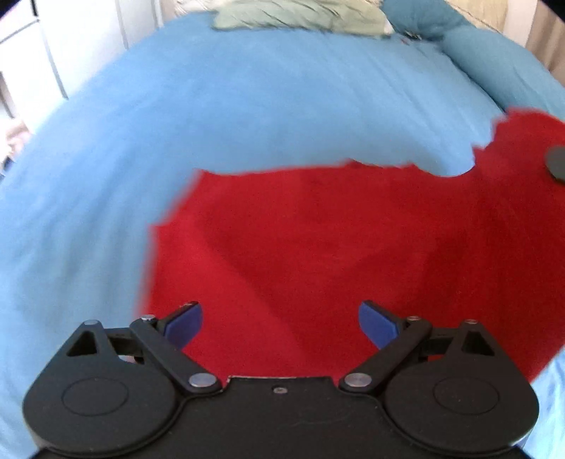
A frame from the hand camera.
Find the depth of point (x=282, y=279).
8.2 inches
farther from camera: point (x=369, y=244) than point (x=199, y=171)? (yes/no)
No
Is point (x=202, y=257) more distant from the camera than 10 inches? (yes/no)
No
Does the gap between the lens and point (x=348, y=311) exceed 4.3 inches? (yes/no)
Yes
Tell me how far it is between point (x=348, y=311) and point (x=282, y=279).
2.3 inches
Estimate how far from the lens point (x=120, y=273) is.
8.3 inches
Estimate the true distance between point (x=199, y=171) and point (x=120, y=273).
5.6 inches
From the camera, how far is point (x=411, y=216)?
9.6 inches
